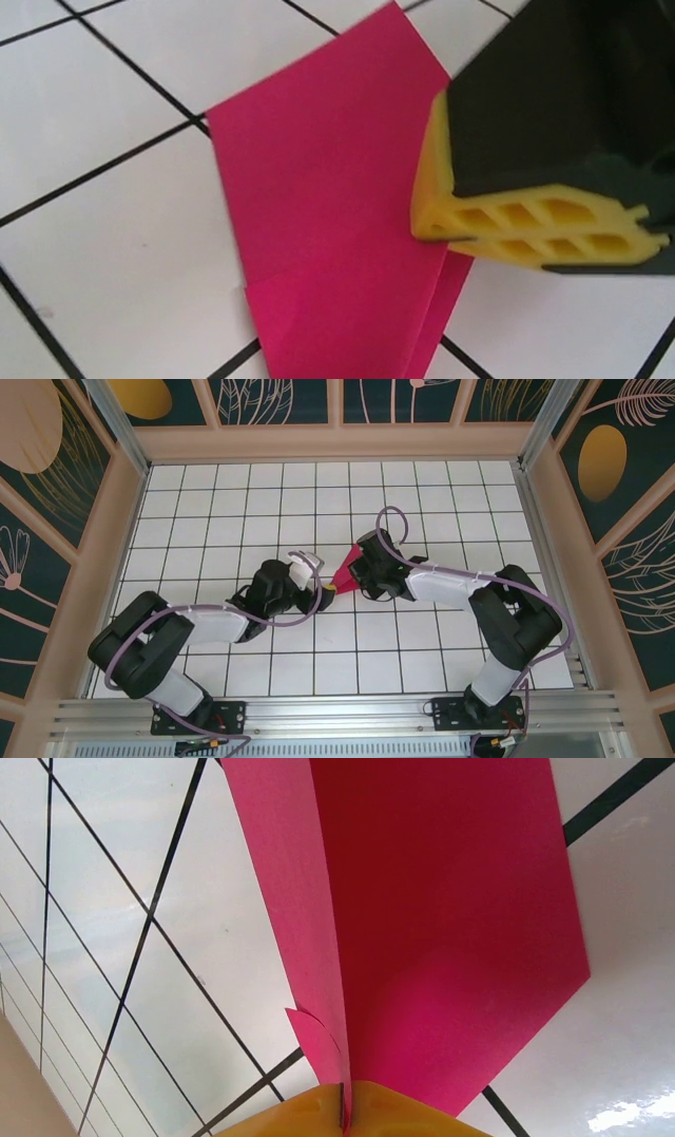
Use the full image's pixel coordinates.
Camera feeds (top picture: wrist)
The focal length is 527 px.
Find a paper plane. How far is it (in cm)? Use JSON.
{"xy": [334, 268], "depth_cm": 18.7}
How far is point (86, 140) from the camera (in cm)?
22.2
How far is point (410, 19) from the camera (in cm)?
30.0
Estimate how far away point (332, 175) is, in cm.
21.4
